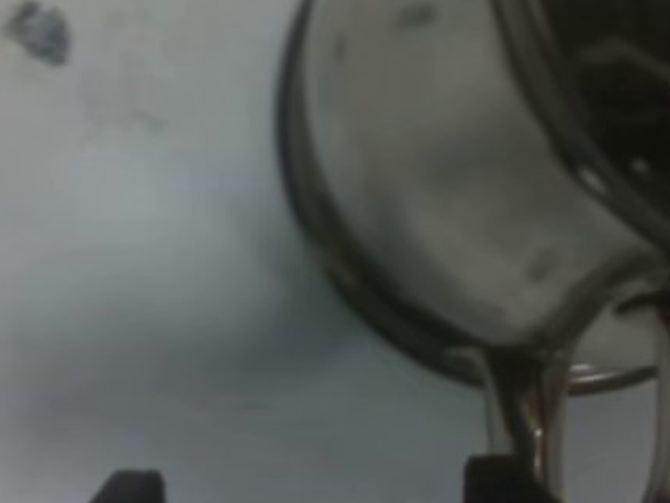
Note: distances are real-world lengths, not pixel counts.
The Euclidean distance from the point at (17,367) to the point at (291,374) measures 1.9 inches.
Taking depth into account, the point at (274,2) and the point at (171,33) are 0.8 inches apart.
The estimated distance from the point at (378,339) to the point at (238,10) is 2.6 inches.
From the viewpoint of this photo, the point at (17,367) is 6.4 inches away.
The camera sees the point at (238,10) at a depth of 6.8 inches.
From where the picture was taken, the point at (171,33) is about 6.8 inches away.
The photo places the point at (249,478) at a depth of 6.5 inches.
